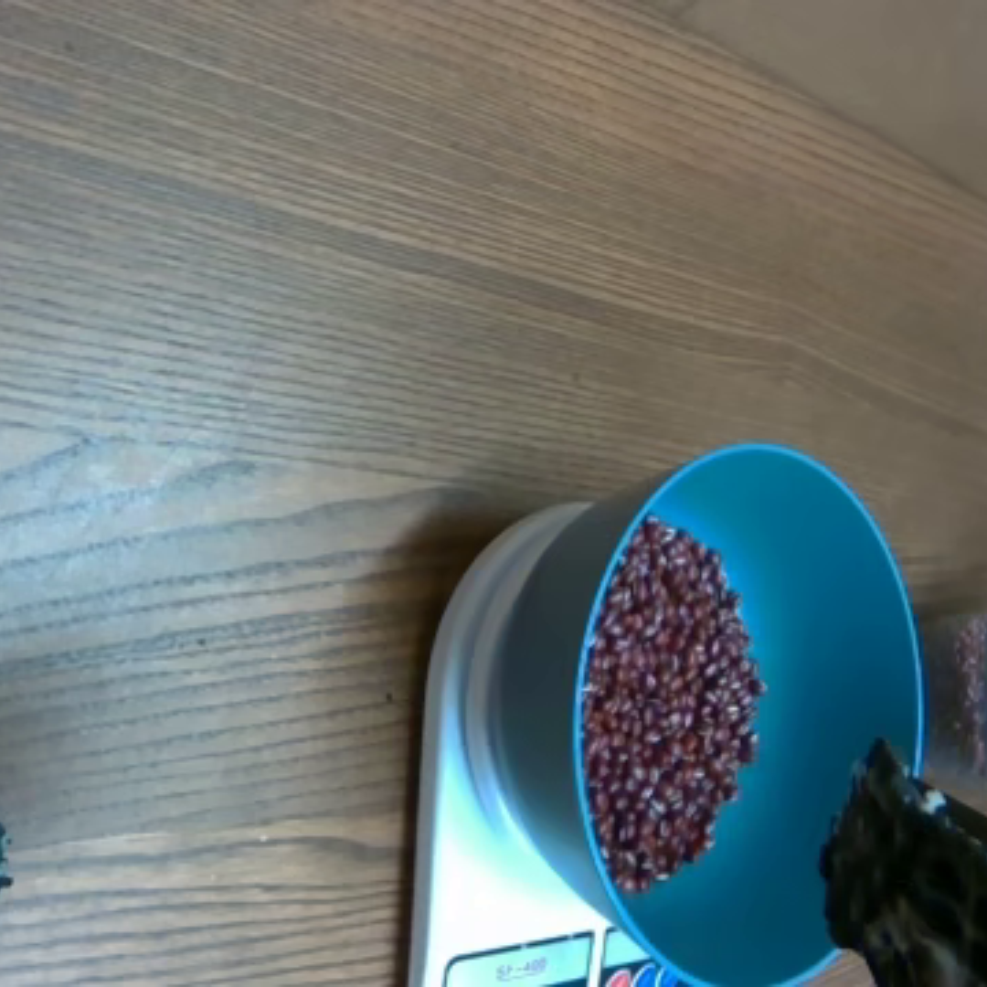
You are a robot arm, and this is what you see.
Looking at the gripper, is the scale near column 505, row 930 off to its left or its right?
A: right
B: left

A

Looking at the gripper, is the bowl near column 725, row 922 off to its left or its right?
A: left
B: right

B

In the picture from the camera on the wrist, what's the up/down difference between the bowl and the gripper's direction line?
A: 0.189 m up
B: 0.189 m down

B

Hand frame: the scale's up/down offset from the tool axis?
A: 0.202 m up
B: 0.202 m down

B

